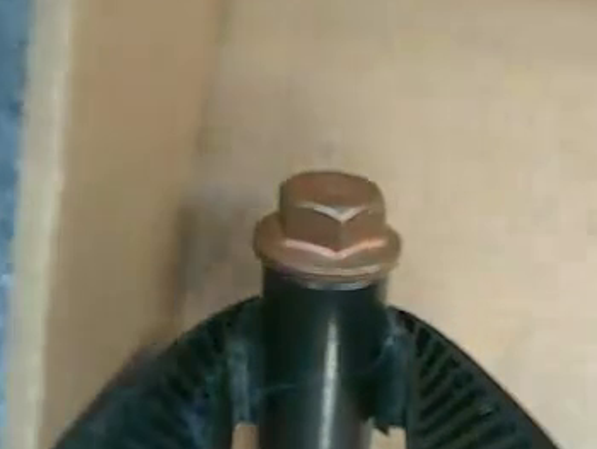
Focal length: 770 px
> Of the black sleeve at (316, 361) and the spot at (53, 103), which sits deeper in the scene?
The black sleeve at (316, 361).
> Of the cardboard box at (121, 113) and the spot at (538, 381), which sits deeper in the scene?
The spot at (538, 381).
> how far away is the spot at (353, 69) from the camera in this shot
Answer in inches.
Around 5 inches.
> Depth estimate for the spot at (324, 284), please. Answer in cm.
Around 10 centimetres.
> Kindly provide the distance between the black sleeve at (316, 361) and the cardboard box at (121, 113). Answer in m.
Around 0.04 metres.
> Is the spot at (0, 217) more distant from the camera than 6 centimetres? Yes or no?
Yes.
